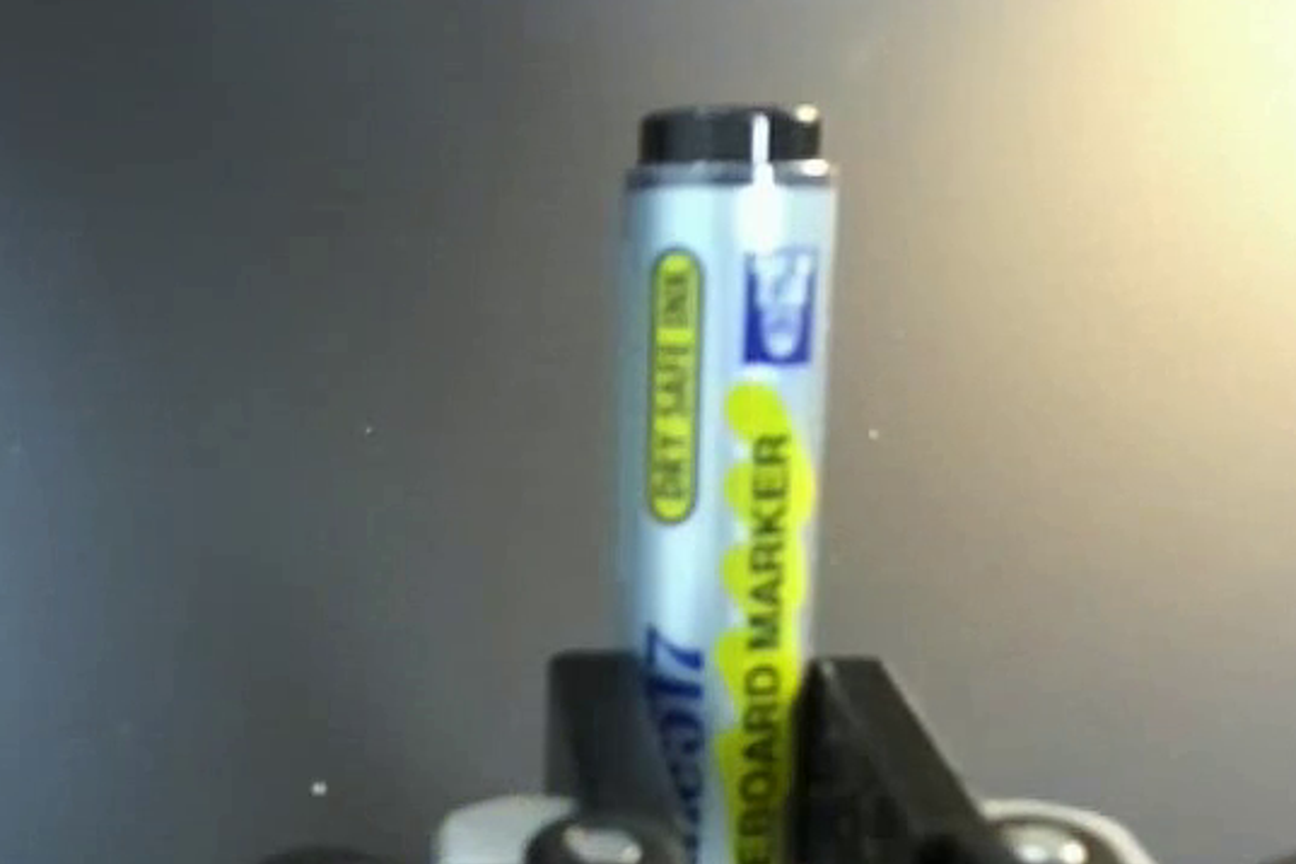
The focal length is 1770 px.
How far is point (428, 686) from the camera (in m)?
0.330
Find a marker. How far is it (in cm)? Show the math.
Pixel: (732, 182)
Edges: (624, 551), (812, 560)
Size in the image = √((812 - 624)² + (560 - 551)²) = 188 px
Real size ≈ 1.8 cm
Depth = focal length · real size / size in the image = 1770 · 1.8 / 188 = 16.9 cm
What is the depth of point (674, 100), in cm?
40.4
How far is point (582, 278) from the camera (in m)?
0.377
